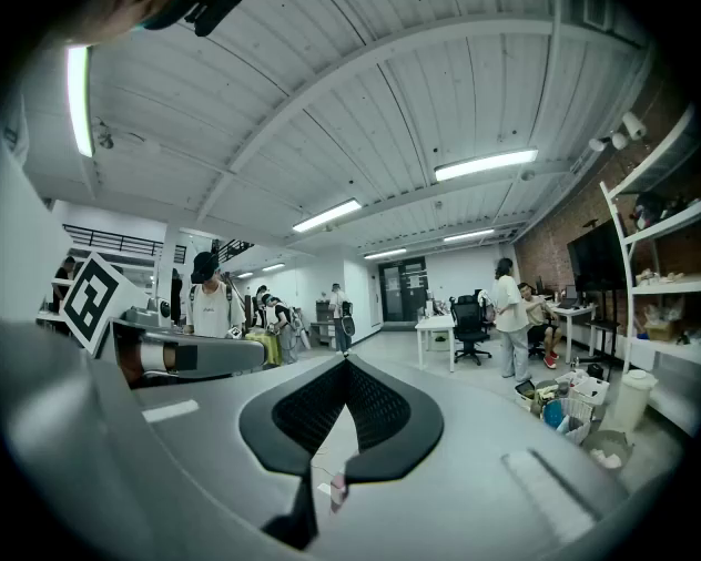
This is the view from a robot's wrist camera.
1. Distance of pixel x=479, y=230 from the lens, in meters?
3.36 m
2. From where this photo was taken, how far away is pixel x=308, y=154, in meters?
1.59 m
3. How far does pixel x=457, y=326 lie from the point of view of this shot, in meters?
2.85 m
